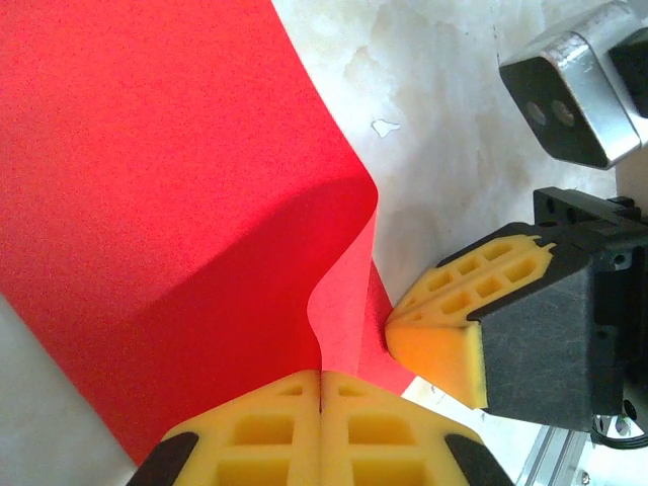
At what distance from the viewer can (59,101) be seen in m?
0.086

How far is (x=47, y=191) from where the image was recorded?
0.278 feet

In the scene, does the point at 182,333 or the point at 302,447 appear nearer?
the point at 302,447

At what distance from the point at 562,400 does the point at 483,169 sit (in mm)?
121

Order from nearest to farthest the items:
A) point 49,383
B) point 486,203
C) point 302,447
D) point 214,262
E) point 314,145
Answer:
point 302,447, point 49,383, point 214,262, point 314,145, point 486,203

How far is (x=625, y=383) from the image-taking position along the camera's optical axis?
0.437 ft

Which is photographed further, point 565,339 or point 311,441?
point 565,339

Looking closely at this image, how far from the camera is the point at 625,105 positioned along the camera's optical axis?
10.7 centimetres

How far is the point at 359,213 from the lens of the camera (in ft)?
0.479

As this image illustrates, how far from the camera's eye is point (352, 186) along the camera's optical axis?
0.474 ft

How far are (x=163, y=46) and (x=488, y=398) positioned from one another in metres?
0.141

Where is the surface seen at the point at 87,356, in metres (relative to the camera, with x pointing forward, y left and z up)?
(0.089, 0.052, -0.025)

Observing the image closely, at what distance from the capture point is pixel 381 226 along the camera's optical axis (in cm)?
15.4

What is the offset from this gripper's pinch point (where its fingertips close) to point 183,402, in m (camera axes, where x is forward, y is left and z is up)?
(0.010, 0.036, -0.007)

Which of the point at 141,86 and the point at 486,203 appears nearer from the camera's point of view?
the point at 141,86

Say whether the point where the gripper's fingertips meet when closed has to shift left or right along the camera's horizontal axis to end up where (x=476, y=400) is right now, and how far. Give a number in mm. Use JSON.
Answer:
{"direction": "right", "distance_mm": 51}

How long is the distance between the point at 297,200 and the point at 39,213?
69mm

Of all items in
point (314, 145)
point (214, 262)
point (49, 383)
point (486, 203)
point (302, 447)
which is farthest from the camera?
point (486, 203)

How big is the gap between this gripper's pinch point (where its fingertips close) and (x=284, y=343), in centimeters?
3.2

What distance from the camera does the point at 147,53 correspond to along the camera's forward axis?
98mm

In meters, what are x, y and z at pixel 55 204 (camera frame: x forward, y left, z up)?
(0.086, 0.057, 0.009)

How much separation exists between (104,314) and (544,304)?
0.389 ft

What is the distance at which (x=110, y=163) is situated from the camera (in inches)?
3.65

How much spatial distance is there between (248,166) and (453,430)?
0.086m

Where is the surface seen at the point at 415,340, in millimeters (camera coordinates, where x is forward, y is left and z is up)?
(139, -34, -33)

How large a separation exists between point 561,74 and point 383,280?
87mm

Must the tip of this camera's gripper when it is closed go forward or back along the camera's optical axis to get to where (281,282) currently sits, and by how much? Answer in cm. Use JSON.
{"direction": "forward", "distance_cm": 3.0}
